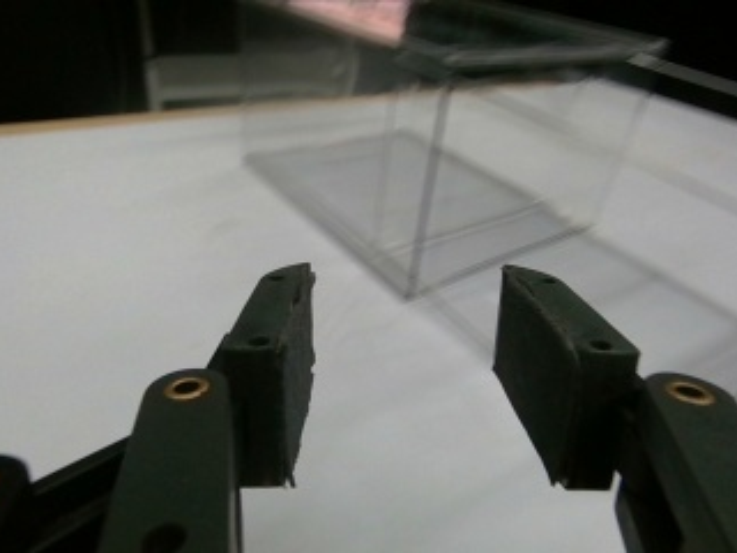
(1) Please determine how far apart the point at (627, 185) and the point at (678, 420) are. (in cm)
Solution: 42.9
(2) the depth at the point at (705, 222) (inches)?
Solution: 15.4
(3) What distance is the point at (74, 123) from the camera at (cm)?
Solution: 37.8
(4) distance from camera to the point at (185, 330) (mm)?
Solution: 211
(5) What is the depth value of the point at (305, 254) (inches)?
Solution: 10.7
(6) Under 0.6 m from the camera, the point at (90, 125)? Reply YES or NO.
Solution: YES
